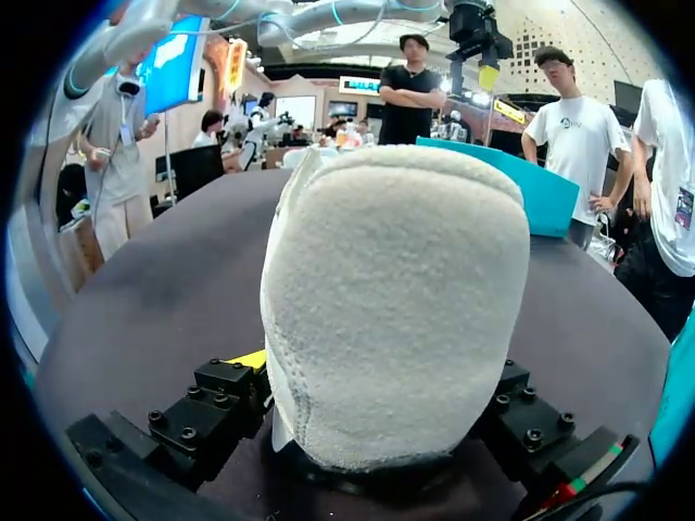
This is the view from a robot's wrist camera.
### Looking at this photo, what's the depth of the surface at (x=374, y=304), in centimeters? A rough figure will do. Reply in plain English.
The camera is separated from the surface at (x=374, y=304) by 5 cm.

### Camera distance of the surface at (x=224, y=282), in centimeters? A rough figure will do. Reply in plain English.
The surface at (x=224, y=282) lies at roughly 19 cm from the camera.

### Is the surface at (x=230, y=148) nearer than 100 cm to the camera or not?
no

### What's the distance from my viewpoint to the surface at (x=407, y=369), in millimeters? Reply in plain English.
The distance between the lens and the surface at (x=407, y=369) is 47 mm.

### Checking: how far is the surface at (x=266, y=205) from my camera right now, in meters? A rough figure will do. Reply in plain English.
In this image, the depth of the surface at (x=266, y=205) is roughly 0.38 m.

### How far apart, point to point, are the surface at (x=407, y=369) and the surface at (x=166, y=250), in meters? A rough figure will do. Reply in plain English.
As the crow flies, the surface at (x=407, y=369) to the surface at (x=166, y=250) is 0.34 m.

